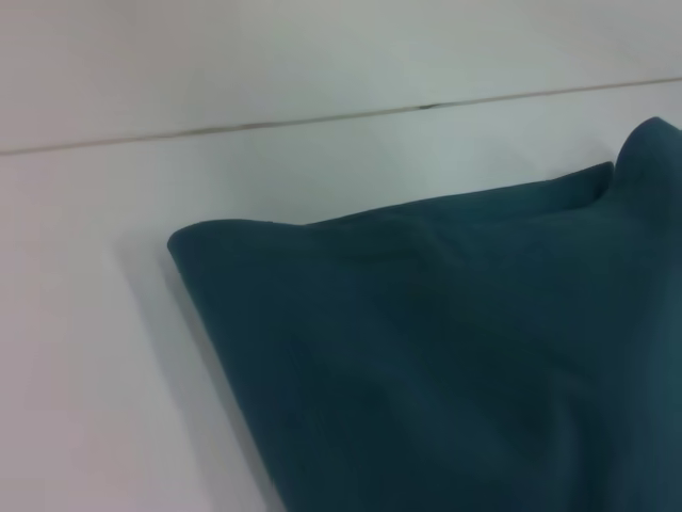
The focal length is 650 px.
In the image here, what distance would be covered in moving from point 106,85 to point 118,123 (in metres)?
0.023

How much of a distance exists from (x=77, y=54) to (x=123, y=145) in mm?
58

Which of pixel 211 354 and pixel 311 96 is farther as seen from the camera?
pixel 311 96

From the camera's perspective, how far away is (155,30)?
323mm

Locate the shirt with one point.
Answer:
(448, 353)

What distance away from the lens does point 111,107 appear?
0.284 meters

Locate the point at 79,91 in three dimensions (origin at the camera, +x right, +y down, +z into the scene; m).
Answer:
(-0.110, -0.073, 0.284)

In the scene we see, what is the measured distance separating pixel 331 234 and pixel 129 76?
12.4 cm

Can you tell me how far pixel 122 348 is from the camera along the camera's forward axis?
220 mm

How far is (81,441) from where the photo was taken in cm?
19.9

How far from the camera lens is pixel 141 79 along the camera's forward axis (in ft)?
0.984

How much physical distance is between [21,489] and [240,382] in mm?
70

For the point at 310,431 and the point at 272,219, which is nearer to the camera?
the point at 310,431

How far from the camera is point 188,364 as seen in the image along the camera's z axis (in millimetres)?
224

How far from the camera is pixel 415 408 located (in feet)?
0.731

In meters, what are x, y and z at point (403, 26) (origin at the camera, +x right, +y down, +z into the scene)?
(0.042, -0.142, 0.396)

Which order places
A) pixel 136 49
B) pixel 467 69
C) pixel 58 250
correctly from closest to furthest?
pixel 58 250 < pixel 136 49 < pixel 467 69

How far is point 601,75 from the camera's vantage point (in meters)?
0.436
